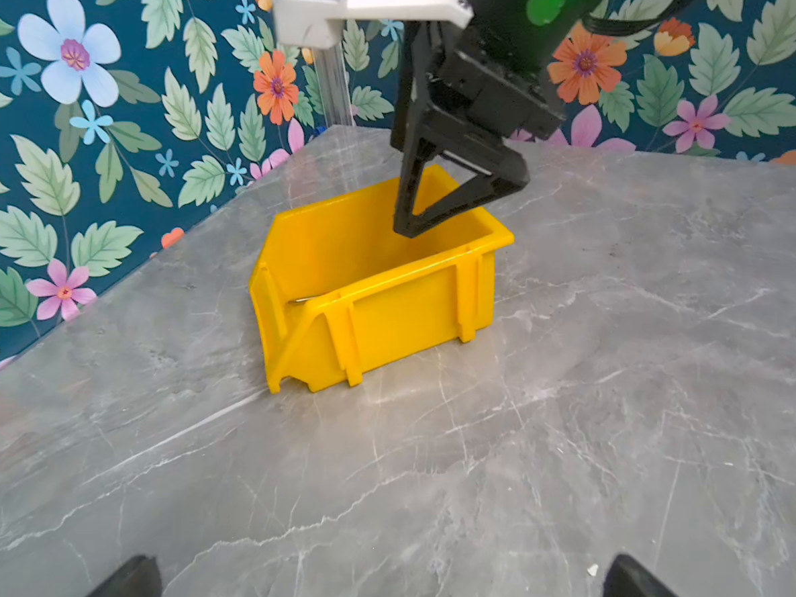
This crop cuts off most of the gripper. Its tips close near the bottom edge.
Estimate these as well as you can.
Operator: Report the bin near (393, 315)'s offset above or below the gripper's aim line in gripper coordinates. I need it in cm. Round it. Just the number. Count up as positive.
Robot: -5
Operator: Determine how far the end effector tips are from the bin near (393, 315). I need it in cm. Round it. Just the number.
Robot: 22
